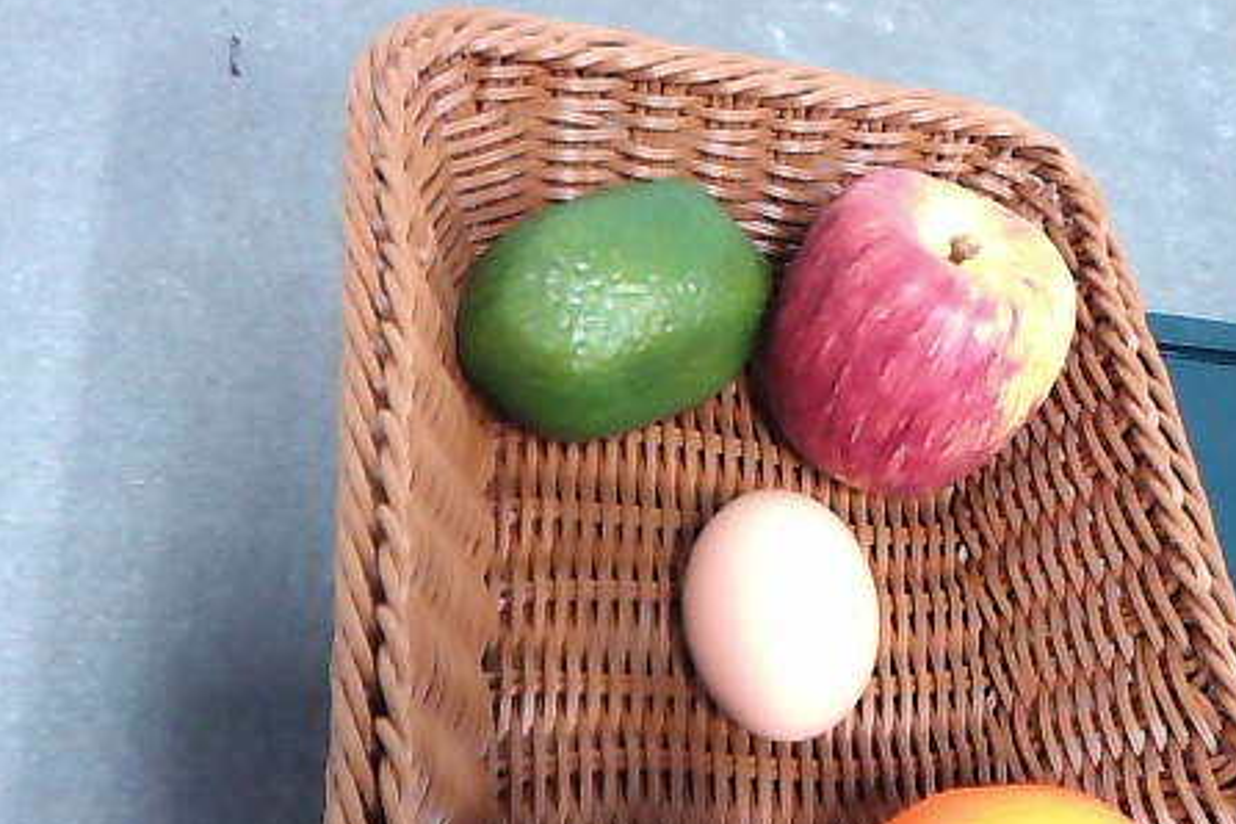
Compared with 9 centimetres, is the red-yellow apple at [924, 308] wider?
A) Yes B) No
B)
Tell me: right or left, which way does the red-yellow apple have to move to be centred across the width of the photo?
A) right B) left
B)
